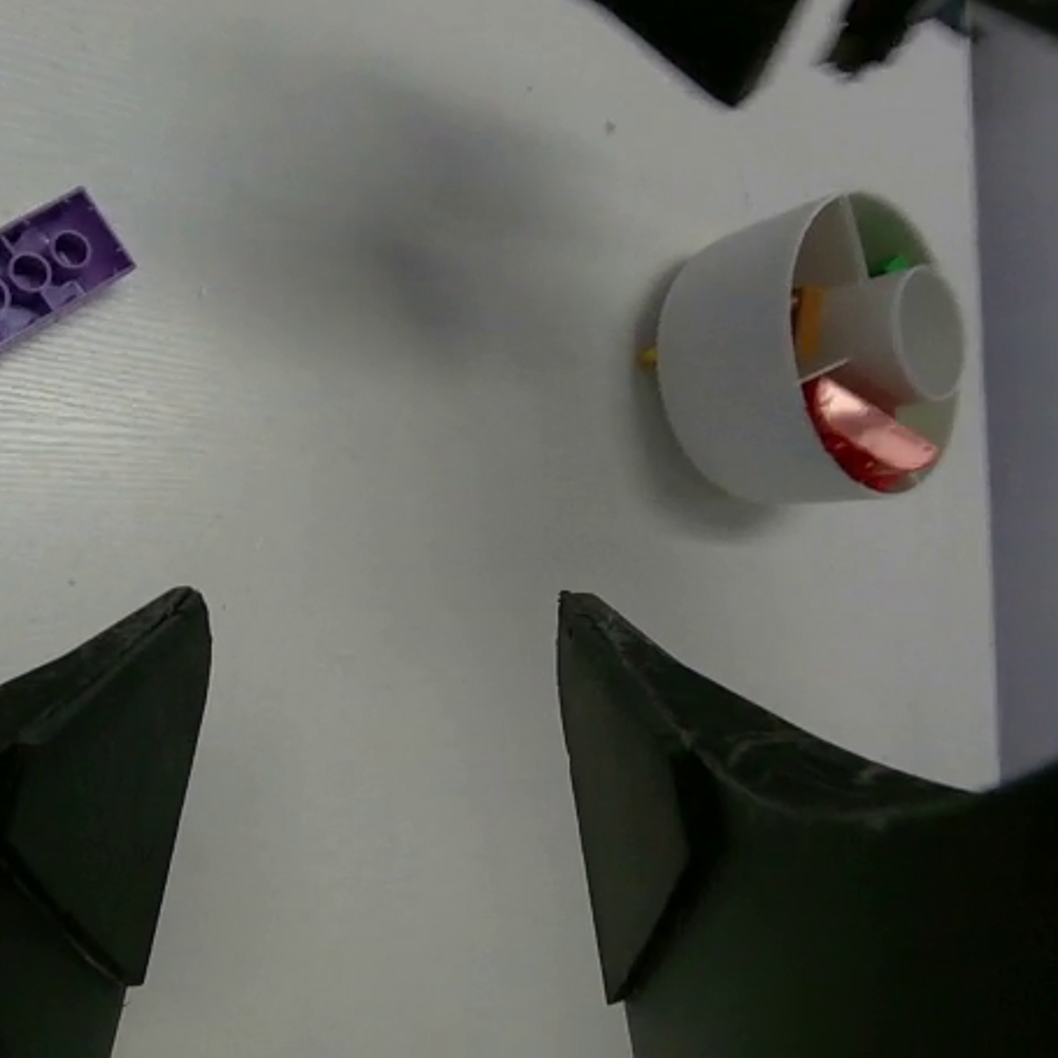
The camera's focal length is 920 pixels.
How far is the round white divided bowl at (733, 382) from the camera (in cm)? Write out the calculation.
True size ≈ 14.4 cm
Edge pixels: (665, 411), (959, 313)
Apparent size = √((959 - 665)² + (411 - 313)²) = 310 px
Distance from the camera = focal length · true size / apparent size = 920 · 14.4 / 310 = 42.7 cm
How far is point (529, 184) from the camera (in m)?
0.45
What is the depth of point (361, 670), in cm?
37.9
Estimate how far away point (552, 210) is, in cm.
45.1
